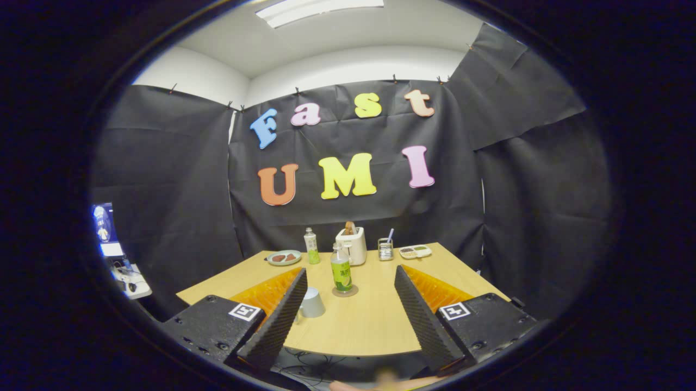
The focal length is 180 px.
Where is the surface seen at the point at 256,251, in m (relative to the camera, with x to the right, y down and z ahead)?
(-0.723, 0.451, 1.123)

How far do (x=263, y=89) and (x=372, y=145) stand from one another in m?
1.339

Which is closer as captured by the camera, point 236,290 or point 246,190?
point 236,290

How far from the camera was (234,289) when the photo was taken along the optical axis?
1.642 feet

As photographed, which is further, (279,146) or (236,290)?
(279,146)

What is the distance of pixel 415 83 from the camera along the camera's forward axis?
1.038 metres

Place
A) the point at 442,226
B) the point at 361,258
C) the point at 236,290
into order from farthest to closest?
1. the point at 442,226
2. the point at 361,258
3. the point at 236,290

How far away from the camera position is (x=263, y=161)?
113.9 cm

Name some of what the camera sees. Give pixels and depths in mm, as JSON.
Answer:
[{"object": "coaster", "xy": [347, 294], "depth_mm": 531}, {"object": "desk", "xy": [370, 320], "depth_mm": 366}]

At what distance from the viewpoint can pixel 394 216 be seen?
1.048 meters

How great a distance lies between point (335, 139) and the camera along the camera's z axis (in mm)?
1094

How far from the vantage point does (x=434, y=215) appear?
1.020 meters

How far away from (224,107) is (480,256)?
2.419 meters

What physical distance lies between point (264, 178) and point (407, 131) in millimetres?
1063

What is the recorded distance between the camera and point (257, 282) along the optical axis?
602 mm

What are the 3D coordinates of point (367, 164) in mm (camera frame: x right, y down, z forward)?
(94, -252, 1085)

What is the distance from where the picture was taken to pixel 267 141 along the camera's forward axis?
1.138 metres

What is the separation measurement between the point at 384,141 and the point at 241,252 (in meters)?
1.437
